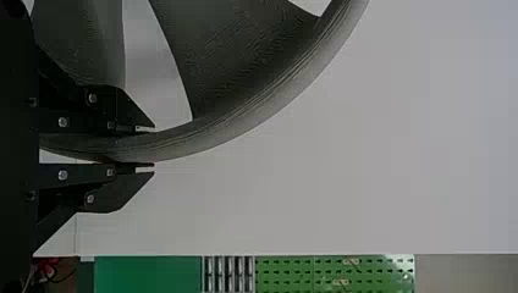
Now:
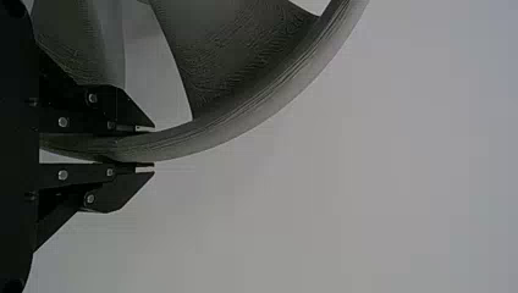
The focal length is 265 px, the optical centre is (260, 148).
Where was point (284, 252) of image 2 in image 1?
[271, 214]
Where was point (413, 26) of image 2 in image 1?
[350, 78]
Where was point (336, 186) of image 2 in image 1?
[303, 174]
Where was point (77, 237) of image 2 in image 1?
[138, 207]
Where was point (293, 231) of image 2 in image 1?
[277, 201]
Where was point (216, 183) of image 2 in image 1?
[230, 172]
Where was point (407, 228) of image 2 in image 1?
[345, 199]
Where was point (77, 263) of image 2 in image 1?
[138, 223]
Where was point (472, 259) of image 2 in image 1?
[381, 217]
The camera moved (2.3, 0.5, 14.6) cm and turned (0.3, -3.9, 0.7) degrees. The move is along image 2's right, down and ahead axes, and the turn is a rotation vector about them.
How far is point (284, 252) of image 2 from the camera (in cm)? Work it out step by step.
Same point in image 1: (271, 214)
Lens distortion: small
Corrected for the turn = (271, 214) rotated by (-0.3, 3.9, -0.7) degrees = (290, 216)
Disparity in y = 216 - 252 = -36 px
Pixels from centre = 216 - 148 = 68 px
Depth = (focal length * move down - pixels from centre * move ahead) / disparity = (265 * 0.5 - 68 * 14.6) / (-36) = (132.5 - 992.8) / (-36) = -860.3 / (-36) = 23.9 cm
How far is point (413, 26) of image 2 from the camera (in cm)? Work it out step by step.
Same point in image 1: (350, 78)
Lens distortion: small
Corrected for the turn = (350, 78) rotated by (-0.3, 3.9, -0.7) degrees = (370, 76)
Disparity in y = 76 - 26 = 50 px
Pixels from centre = 76 - 148 = -72 px
Depth = (focal length * move down - pixels from centre * move ahead) / disparity = (265 * 0.5 - (-72) * 14.6) / 50 = (132.5 - (-1051.2)) / 50 = 1183.7 / 50 = 23.7 cm
